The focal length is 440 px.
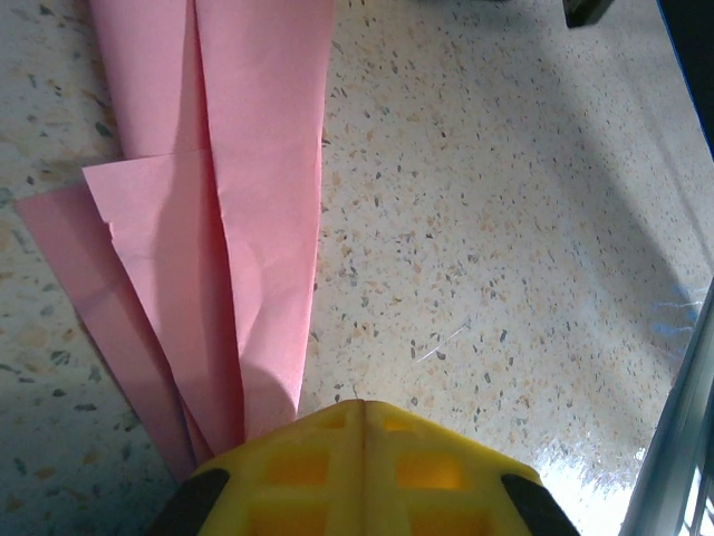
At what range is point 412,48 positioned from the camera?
0.492ft

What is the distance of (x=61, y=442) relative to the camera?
0.067 m

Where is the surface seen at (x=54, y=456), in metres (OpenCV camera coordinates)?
(-0.047, 0.029, 0.066)

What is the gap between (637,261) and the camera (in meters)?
0.249

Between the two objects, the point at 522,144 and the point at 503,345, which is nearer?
the point at 503,345

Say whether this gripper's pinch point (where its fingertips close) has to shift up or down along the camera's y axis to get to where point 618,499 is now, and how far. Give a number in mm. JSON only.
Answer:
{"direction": "down", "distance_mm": 61}

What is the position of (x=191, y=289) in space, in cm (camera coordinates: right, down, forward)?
(-3.1, 0.4, 8.2)

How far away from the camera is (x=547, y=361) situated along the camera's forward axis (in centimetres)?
16.3

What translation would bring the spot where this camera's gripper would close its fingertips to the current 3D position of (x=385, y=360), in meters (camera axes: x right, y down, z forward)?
(0.006, -0.010, 0.020)

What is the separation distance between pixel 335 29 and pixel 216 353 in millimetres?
99

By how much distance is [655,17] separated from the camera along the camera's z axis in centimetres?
43.2

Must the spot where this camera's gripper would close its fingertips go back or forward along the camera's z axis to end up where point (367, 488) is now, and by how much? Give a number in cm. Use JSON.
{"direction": "back", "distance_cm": 3.3}

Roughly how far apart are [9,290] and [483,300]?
12.5cm

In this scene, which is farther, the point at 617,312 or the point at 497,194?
the point at 617,312

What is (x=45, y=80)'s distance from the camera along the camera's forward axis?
3.00 inches

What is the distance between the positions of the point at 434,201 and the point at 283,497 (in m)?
0.103

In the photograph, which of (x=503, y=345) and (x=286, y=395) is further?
(x=503, y=345)

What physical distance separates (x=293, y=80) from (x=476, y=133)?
8.7 centimetres

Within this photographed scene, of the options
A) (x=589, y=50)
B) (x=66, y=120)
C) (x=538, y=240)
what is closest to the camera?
(x=66, y=120)

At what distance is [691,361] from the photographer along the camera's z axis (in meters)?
0.271

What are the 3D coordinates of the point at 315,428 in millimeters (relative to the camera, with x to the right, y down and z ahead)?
(-8, 29, 78)

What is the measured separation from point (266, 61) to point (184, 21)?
1.8 centimetres

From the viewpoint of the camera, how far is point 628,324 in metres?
0.221

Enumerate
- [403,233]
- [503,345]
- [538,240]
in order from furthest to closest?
[538,240]
[503,345]
[403,233]

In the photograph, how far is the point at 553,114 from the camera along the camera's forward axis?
8.55 inches

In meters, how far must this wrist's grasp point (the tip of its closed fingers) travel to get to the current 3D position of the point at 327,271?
0.037

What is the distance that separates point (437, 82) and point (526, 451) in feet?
0.431
